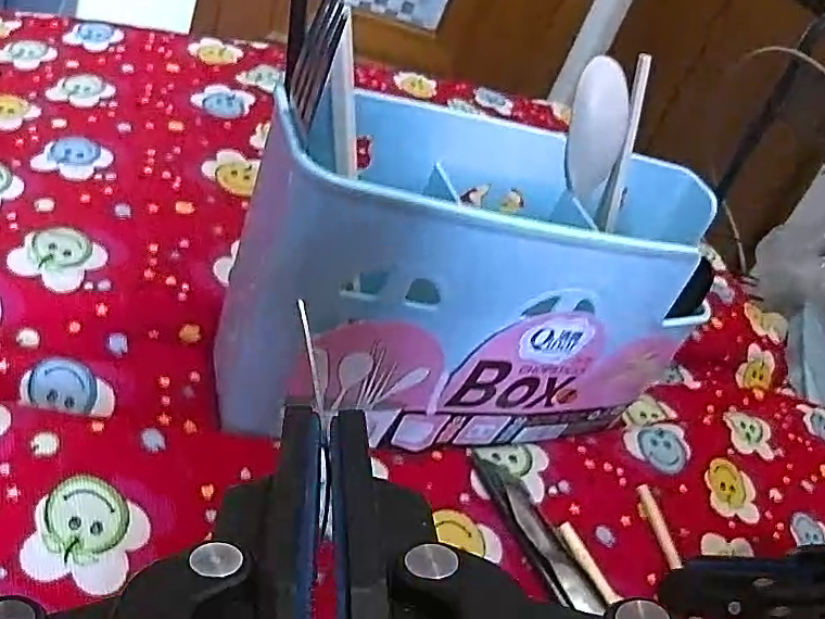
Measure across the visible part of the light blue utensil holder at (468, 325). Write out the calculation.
Actual span ~ 12.4 cm
Edges: (448, 445), (482, 115)
Span in pixels = sqrt((482 - 448)**2 + (445 - 115)**2) = 332 px
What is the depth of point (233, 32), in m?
1.476
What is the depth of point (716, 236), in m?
0.813
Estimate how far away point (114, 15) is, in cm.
147.9
